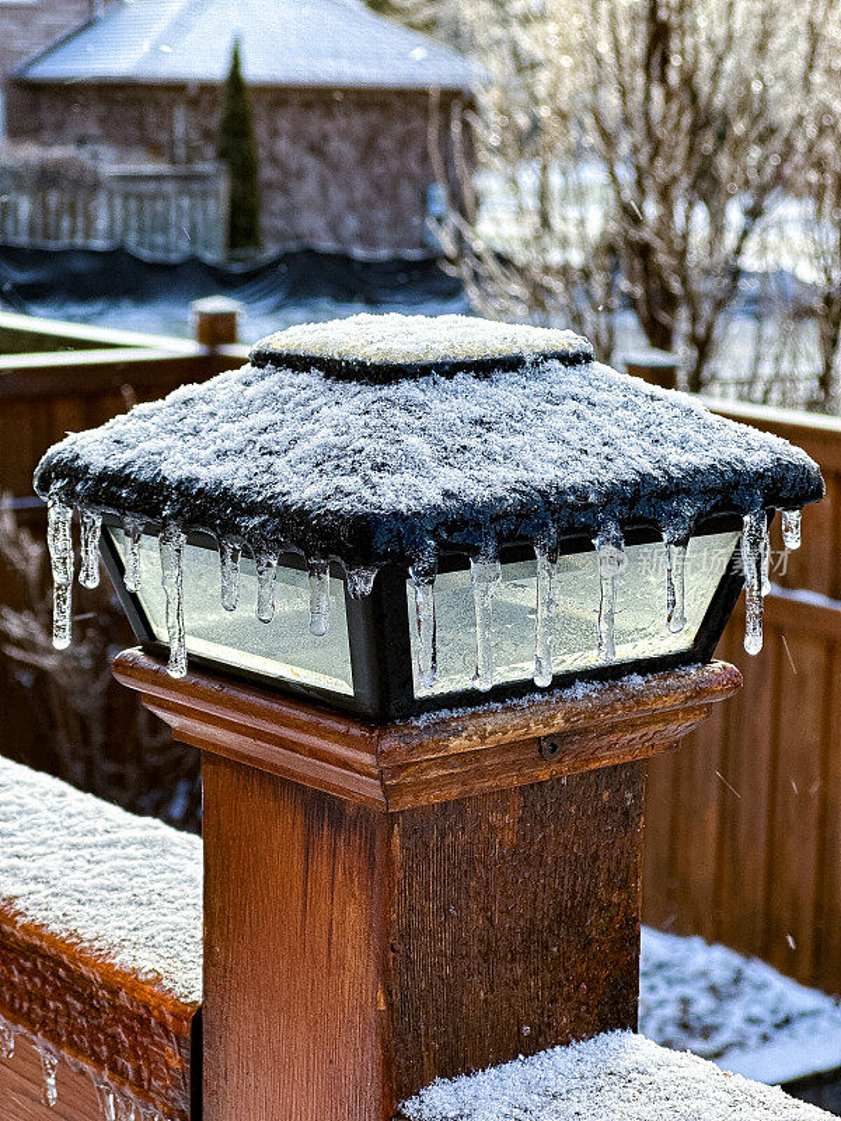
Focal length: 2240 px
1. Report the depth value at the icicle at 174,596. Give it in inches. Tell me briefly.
Close to 26 in.
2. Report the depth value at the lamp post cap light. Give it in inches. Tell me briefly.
Close to 24 in.
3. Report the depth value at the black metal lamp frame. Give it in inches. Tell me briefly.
Close to 24 in.
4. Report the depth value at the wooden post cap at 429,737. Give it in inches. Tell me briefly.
Close to 24 in.
